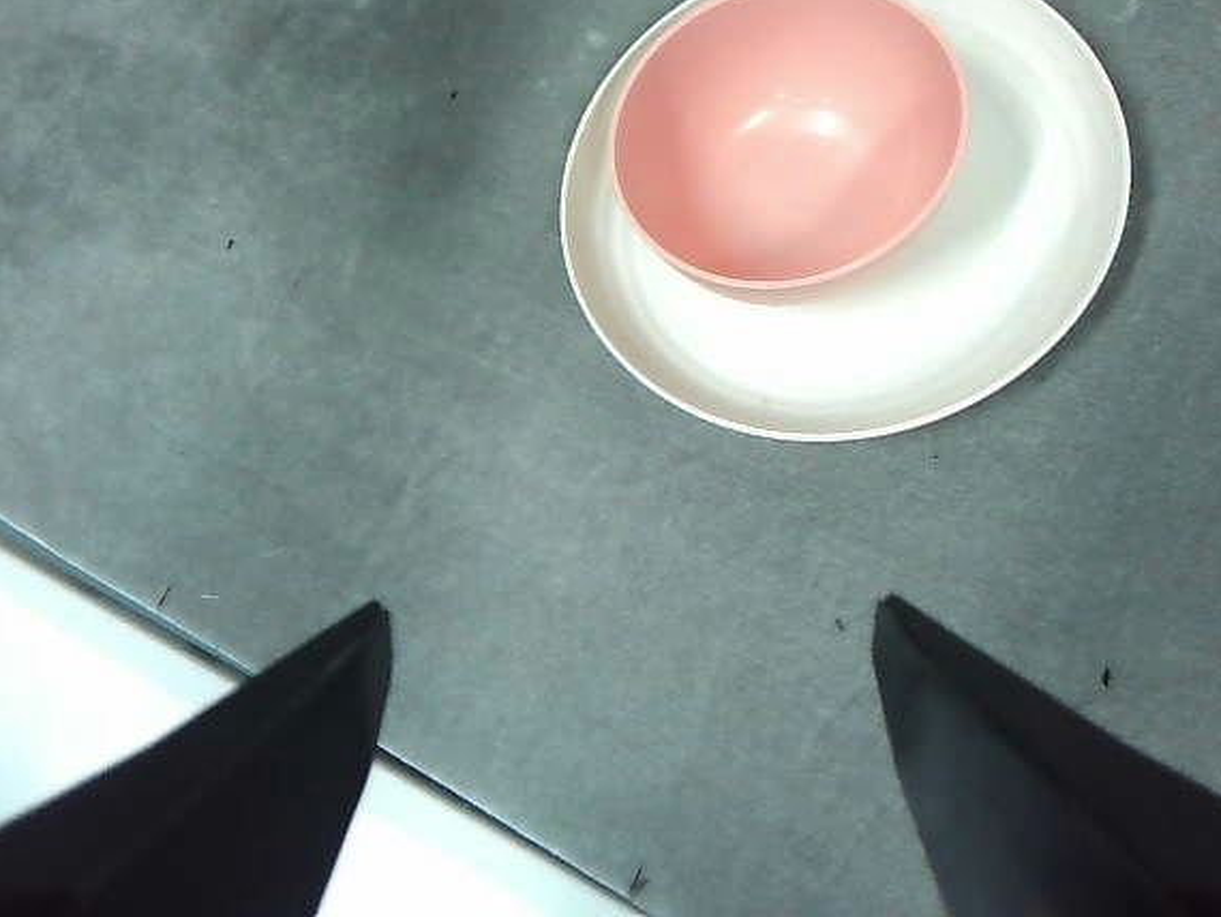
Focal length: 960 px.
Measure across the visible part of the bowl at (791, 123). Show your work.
Actual span ~ 12.4 cm
Opposite edges: (614, 151), (968, 116)
Apparent span = sqrt((968 - 614)**2 + (151 - 116)**2) = 356 px
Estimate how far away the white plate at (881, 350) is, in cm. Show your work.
Actual span ~ 20.9 cm
Opposite edges: (562, 193), (1127, 193)
Apparent span = 1127 - 562 = 565 px
Distance from the camera = focal length * actual span / apparent span = 960 * 20.9 / 565 = 35.5 cm
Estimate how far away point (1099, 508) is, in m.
0.322
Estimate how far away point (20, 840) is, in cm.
7.3
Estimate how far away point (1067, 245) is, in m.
0.346
